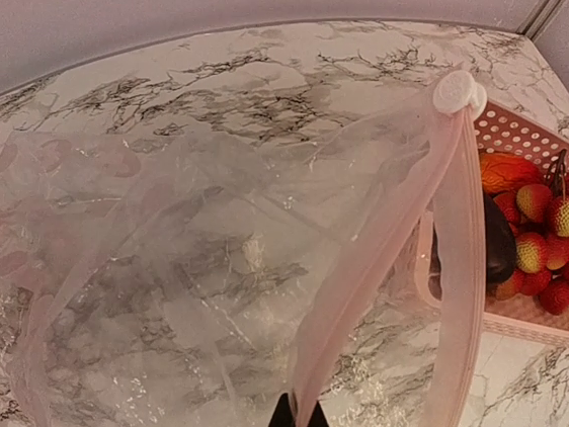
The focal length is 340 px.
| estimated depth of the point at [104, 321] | 25.3 centimetres. |
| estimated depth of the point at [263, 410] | 23.7 centimetres. |
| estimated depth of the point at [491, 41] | 45.9 centimetres. |
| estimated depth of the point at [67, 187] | 29.7 centimetres. |
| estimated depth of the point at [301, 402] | 8.2 centimetres. |
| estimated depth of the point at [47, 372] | 22.8 centimetres. |
